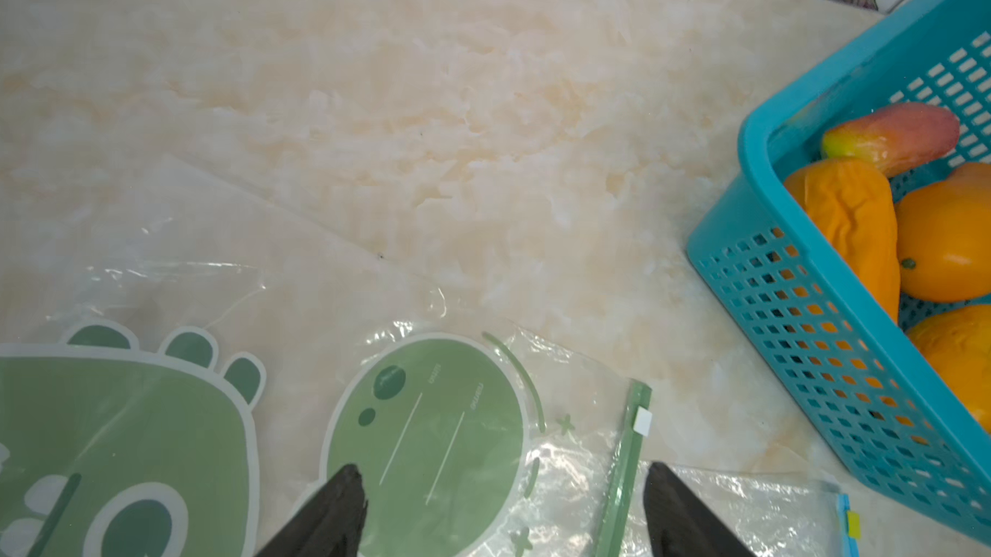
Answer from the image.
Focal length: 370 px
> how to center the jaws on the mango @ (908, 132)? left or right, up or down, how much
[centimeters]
31.6 cm to the right, 5.4 cm up
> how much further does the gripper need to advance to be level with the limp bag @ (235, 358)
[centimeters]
9.6 cm
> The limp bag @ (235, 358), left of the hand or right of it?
left
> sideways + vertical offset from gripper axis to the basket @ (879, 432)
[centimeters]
20.5 cm to the right, 7.4 cm down
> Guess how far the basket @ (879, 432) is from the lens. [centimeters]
20.1 cm
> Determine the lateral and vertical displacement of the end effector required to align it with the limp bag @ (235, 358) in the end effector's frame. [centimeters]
14.5 cm to the left, 3.7 cm down
